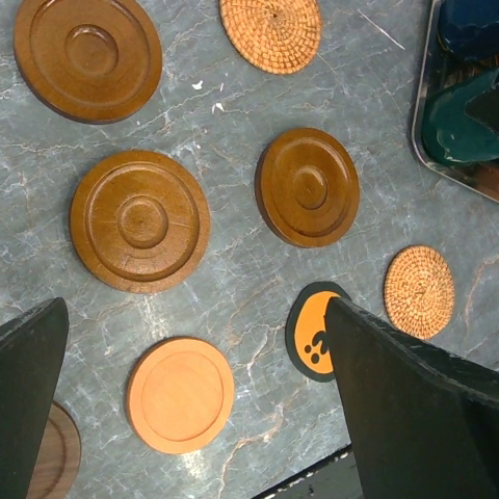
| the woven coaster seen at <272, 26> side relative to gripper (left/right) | Right |
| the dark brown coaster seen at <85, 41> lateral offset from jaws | Left: 3.3 in |
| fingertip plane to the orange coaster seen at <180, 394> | 2.2 in |
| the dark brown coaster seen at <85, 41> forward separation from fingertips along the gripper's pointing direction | 10.0 in |
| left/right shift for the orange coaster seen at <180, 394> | Left: 0.6 in |
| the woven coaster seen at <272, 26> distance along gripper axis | 13.1 in |
